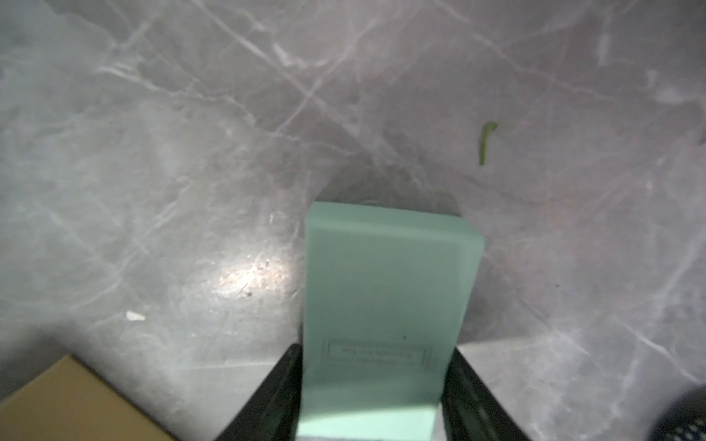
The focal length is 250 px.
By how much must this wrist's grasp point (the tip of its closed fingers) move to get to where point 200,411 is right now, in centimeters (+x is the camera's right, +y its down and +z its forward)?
(-6.9, 2.6, 0.9)

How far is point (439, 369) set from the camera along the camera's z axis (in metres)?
0.081

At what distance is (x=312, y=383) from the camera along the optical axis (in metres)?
0.082

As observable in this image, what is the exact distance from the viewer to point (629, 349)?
0.106m

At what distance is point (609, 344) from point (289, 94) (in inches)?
6.01

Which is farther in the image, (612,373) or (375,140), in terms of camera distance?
(612,373)

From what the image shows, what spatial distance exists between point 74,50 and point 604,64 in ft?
0.477

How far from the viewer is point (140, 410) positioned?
102 mm

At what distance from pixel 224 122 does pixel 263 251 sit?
1.53 inches

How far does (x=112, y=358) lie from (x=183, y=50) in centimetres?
10.6

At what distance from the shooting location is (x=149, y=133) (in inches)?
2.79

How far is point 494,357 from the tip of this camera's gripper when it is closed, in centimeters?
5.4

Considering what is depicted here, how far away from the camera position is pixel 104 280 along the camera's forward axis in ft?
0.274

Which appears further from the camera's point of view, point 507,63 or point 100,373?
point 100,373

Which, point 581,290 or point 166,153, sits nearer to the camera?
point 166,153

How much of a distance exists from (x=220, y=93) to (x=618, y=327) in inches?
6.53

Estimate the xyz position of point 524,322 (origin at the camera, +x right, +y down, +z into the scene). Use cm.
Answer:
(6.3, 3.9, 9.8)

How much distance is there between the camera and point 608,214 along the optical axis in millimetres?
87

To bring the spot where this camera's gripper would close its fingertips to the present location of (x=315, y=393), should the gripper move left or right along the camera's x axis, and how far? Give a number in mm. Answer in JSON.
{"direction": "left", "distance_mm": 17}

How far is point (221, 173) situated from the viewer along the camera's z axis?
0.247 feet

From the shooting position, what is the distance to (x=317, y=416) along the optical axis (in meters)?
0.086

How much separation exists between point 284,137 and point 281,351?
7.5 cm

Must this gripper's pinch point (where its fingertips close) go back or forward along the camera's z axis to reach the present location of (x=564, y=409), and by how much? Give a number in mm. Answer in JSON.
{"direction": "forward", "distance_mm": 19}

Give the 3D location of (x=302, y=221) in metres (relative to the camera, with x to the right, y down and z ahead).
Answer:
(-0.020, 0.002, 0.081)

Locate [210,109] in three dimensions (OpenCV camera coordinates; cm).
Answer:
(-4.3, -2.8, 7.0)
